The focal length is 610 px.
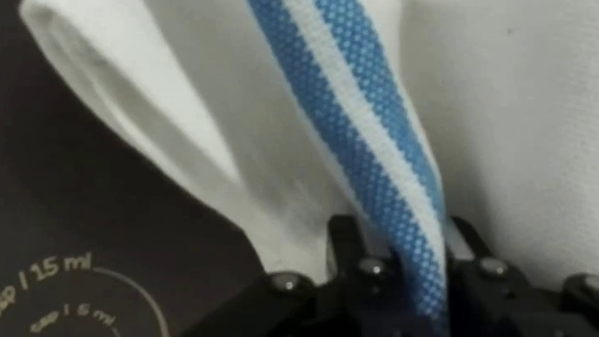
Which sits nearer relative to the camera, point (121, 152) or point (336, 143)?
point (336, 143)

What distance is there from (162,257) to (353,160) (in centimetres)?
7.9

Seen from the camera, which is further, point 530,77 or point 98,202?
point 98,202

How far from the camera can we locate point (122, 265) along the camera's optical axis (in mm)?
182

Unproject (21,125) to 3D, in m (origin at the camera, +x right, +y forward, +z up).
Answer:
(-0.078, 0.169, 0.012)

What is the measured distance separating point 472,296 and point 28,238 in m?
0.125

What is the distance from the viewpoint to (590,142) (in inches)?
5.18

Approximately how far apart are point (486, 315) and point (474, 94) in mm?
52

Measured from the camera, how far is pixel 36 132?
0.170 meters

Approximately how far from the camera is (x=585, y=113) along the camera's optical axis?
13.1 centimetres

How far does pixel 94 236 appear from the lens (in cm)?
17.9

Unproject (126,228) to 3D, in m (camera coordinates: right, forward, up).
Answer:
(-0.052, 0.180, -0.018)

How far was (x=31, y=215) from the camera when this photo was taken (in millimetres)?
174

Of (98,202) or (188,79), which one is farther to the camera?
(98,202)

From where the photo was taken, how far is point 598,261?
13.5cm

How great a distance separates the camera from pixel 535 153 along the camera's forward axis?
5.40 inches

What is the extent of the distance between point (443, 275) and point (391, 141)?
0.032m

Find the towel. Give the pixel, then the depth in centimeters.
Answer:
[548, 81], 13.3 centimeters
